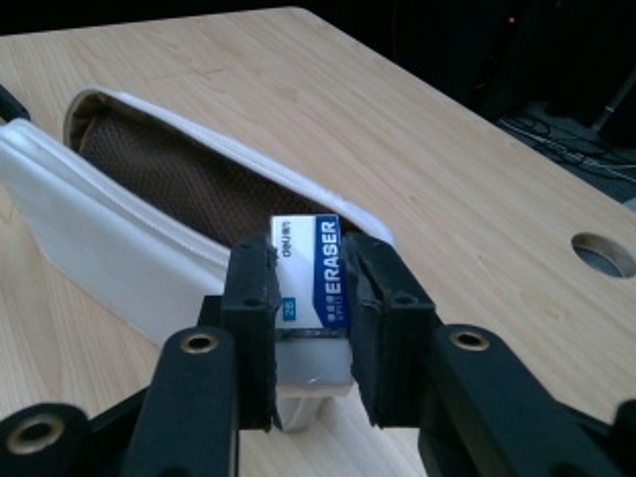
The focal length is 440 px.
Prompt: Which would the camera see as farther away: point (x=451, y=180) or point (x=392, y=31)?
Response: point (x=392, y=31)

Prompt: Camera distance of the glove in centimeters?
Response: I don't see a glove.

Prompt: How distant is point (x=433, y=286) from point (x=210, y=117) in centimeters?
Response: about 26.0 cm

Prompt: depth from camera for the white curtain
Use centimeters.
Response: I don't see any white curtain in this image.

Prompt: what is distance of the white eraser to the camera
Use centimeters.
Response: about 9.0 cm

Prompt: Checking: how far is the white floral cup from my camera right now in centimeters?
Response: I can't tell, because I don't see any white floral cup.

